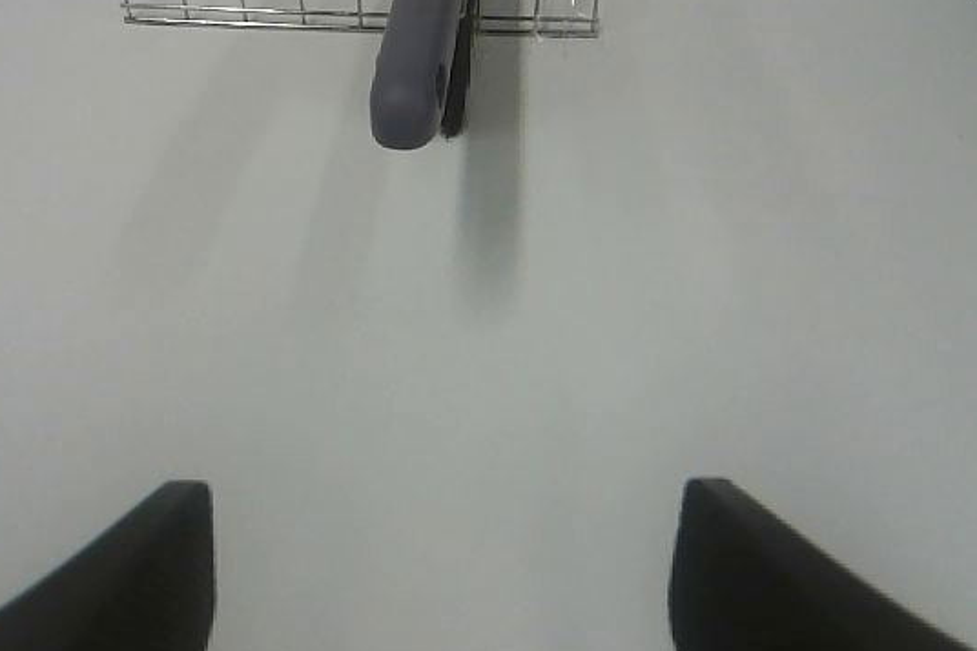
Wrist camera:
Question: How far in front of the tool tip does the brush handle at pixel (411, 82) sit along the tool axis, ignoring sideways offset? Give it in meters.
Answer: 0.250 meters

